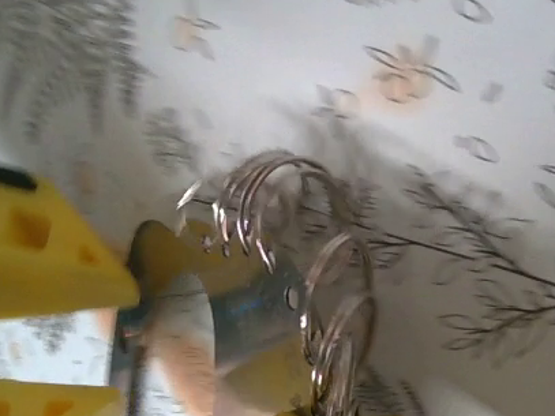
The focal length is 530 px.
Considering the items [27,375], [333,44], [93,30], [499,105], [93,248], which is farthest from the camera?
[27,375]

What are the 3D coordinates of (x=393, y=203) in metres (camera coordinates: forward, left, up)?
(0.105, -0.023, 0.001)

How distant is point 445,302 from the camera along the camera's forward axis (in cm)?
10.0

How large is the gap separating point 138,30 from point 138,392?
0.116 metres

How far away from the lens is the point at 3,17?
0.663 feet

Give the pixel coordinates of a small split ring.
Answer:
[334, 366]

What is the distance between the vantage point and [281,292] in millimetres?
128

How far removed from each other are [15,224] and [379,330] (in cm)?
9.4

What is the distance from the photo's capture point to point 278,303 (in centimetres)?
13.0

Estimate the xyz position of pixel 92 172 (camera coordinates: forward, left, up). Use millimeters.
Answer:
(180, 60, 11)

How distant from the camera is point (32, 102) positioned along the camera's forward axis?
198 mm

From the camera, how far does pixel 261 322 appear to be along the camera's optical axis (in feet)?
0.444

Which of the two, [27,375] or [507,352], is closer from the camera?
[507,352]

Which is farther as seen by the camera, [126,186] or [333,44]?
[126,186]

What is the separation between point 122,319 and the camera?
18.2 cm

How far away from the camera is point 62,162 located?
19.2 cm

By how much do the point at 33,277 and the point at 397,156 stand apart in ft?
0.320

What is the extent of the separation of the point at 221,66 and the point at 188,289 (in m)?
0.063
